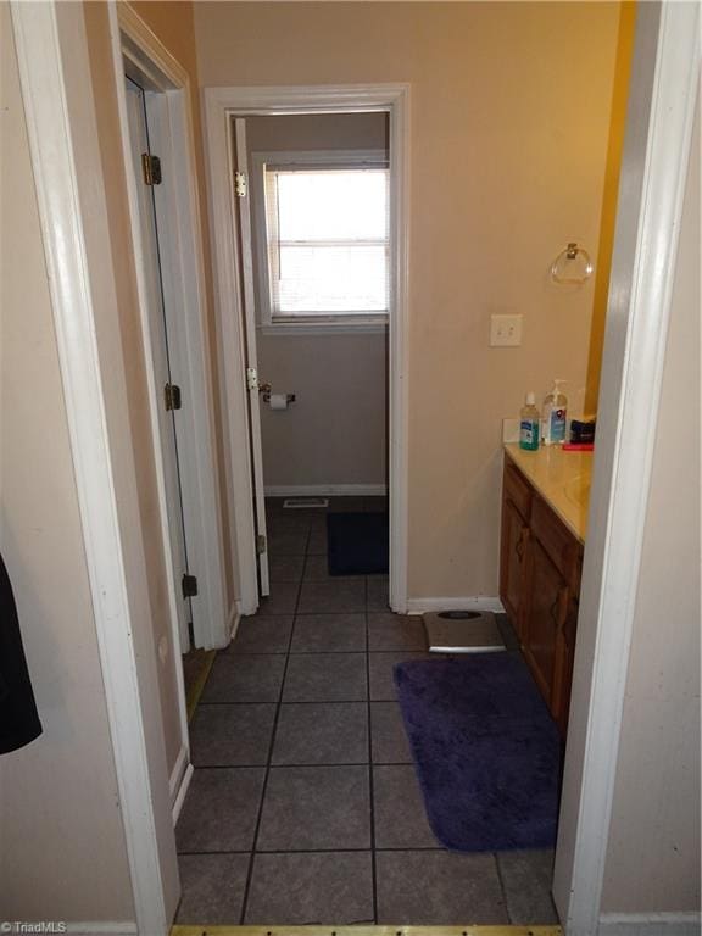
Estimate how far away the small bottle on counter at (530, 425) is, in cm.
248.6
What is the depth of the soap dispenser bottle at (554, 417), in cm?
251.0
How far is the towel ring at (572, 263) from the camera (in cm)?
240.4
